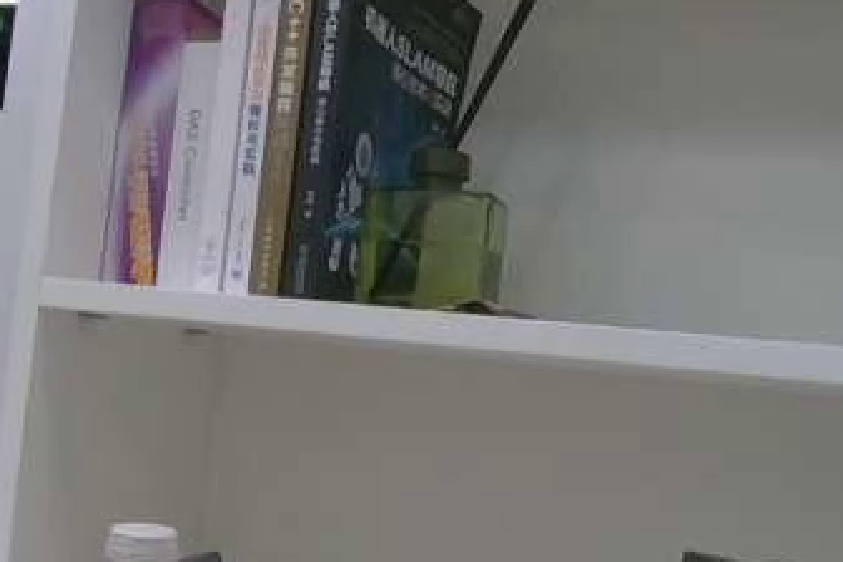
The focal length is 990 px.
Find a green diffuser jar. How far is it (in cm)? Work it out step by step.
Pixel: (435, 232)
Edges: (365, 221), (502, 233)
Size in the image = √((502 - 365)² + (233 - 221)²) = 138 px
True size ≈ 9.3 cm
Distance = focal length × true size / size in the image = 990 × 9.3 / 138 = 66.7 cm
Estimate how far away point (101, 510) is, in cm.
69.2
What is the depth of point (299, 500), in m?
0.804
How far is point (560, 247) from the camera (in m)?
0.755
